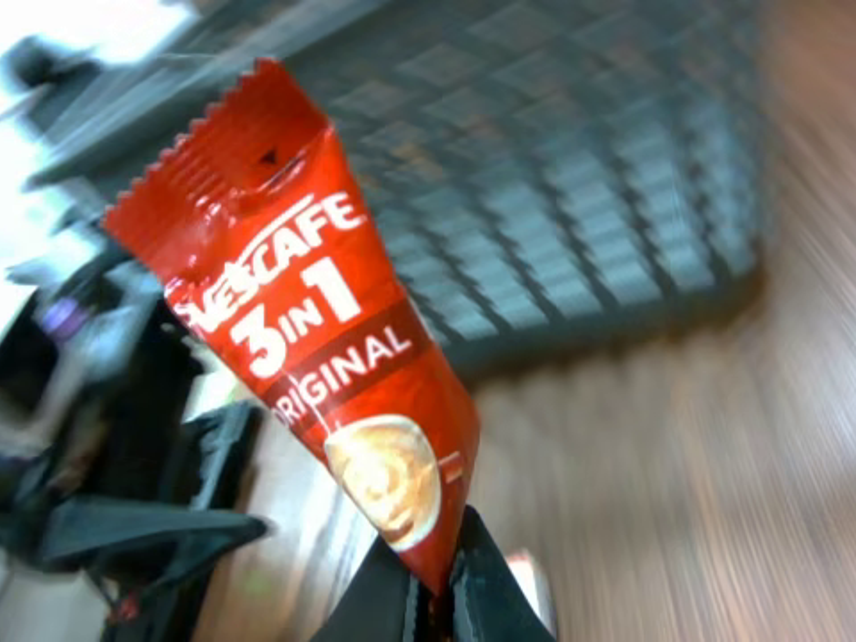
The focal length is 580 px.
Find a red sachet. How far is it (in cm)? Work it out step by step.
Position in the image: (241, 216)
Edges: (181, 137), (472, 466)
Size in pixels = sqrt((472 - 181)^2 + (466 - 137)^2) = 439 px
Actual size ≈ 5.9 cm
Distance = focal length * actual size / size in pixels = 580 * 5.9 / 439 = 7.8 cm
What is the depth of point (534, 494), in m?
0.352
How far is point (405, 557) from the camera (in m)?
0.071
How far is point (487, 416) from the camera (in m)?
0.409
